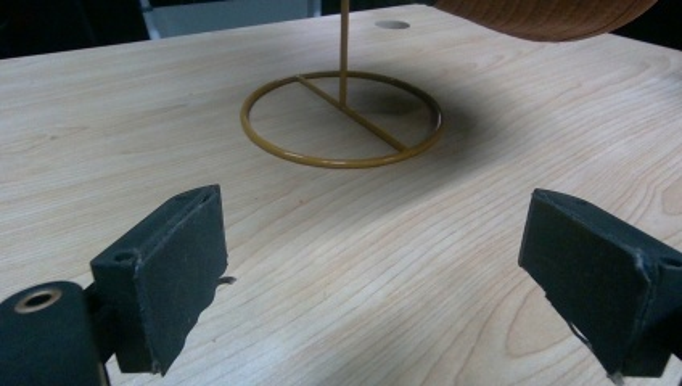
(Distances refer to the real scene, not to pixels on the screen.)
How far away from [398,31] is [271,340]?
453mm

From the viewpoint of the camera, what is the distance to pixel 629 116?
0.964 ft

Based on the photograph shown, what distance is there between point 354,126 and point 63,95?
0.847 feet

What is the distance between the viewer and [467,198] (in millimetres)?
205

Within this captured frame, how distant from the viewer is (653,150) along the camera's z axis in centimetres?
25.2

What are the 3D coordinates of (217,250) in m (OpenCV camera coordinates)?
(-0.032, 0.015, 0.091)

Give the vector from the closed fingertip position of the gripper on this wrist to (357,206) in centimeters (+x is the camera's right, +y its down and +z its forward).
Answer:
(0.0, 0.0, 8.4)

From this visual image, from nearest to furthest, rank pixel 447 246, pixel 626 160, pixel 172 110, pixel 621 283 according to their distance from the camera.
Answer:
pixel 621 283, pixel 447 246, pixel 626 160, pixel 172 110

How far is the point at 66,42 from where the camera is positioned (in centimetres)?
129.2

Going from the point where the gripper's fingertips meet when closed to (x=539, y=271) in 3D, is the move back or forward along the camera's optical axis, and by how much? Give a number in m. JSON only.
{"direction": "back", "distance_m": 0.027}

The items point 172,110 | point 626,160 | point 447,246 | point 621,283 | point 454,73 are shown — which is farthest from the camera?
point 454,73

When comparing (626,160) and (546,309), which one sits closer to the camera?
(546,309)

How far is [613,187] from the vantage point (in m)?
0.218

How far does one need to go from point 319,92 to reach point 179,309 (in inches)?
10.26

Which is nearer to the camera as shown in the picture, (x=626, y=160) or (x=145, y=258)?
(x=145, y=258)

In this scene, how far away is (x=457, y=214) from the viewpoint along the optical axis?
194mm

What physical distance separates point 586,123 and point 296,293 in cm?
27.5

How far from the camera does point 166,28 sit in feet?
4.791

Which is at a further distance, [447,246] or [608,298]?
[447,246]

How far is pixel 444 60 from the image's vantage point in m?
0.391

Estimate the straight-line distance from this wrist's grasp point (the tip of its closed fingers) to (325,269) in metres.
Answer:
0.060

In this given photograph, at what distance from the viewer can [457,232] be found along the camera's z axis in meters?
0.184

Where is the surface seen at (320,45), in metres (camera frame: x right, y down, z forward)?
(-0.025, -0.179, 0.422)

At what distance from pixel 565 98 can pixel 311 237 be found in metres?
0.283

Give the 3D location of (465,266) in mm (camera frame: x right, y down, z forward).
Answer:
(59, 35, 167)

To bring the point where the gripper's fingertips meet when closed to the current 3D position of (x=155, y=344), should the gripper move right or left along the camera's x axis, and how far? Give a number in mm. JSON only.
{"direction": "left", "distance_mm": 44}
